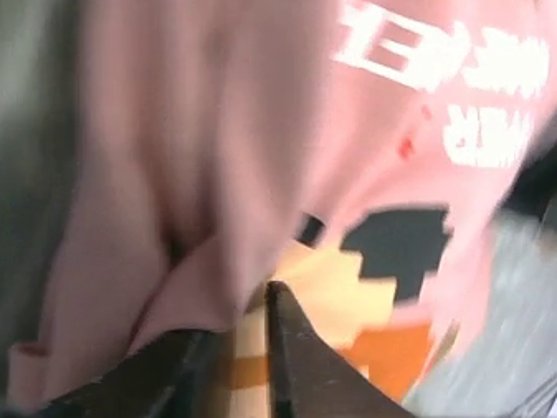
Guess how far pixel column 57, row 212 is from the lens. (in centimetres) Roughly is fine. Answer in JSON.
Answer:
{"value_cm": 12}
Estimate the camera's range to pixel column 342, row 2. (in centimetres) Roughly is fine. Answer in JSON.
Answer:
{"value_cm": 13}
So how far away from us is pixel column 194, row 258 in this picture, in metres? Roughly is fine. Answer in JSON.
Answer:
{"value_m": 0.12}
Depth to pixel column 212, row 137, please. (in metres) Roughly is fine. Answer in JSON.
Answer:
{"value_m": 0.12}
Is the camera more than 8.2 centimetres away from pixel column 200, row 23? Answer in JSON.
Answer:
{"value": true}
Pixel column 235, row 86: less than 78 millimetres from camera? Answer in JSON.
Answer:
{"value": false}
